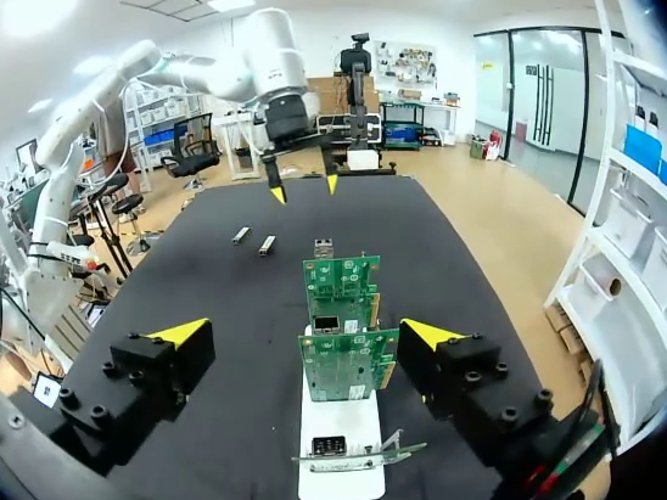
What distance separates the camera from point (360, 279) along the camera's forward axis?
22.7 centimetres

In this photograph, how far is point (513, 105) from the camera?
2819 mm

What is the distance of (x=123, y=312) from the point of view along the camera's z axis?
13.16 inches

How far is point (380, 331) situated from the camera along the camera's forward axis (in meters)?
0.152

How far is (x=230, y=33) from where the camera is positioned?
2.760 m

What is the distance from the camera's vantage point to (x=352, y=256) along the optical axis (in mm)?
451

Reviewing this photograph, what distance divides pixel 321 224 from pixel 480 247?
5.083 feet

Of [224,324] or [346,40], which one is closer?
[224,324]

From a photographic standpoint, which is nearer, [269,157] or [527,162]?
[269,157]

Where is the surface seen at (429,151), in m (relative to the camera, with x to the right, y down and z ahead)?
(1.497, -1.492, 3.569)

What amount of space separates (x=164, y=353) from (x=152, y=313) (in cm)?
38.0

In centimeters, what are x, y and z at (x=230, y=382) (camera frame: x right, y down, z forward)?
(-11.9, 16.1, 26.0)

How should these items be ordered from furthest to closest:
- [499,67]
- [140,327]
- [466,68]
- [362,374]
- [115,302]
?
[466,68] > [499,67] > [115,302] > [140,327] > [362,374]

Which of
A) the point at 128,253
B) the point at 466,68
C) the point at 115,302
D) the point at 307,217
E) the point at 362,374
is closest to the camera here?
the point at 362,374

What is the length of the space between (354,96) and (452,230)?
2044 millimetres

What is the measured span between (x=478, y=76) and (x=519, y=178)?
2.191 metres

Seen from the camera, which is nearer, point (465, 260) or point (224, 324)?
point (224, 324)

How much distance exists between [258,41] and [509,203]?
2647 mm

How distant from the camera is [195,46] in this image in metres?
2.790

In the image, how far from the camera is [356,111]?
7.048 ft

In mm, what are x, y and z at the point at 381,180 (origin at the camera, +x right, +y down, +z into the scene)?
(142, -200, 722)

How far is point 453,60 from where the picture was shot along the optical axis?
3.117 meters
